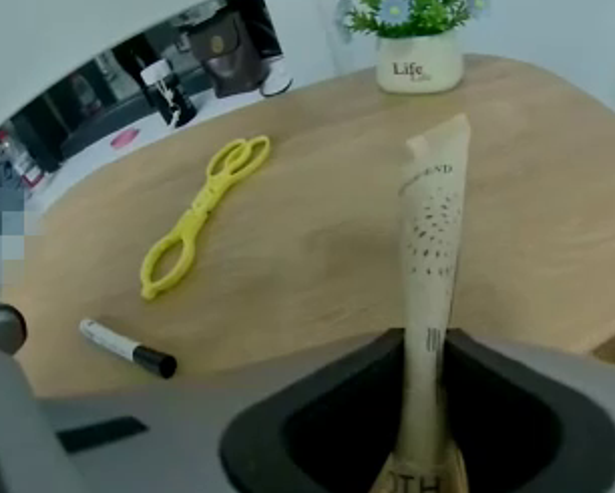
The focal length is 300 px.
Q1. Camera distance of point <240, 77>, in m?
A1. 0.727 m

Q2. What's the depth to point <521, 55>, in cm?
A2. 53.4 cm

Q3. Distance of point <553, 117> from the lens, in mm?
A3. 231 mm

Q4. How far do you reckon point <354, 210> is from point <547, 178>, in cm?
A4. 17.6 cm

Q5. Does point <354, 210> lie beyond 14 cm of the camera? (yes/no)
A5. yes

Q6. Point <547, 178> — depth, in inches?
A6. 7.8 in

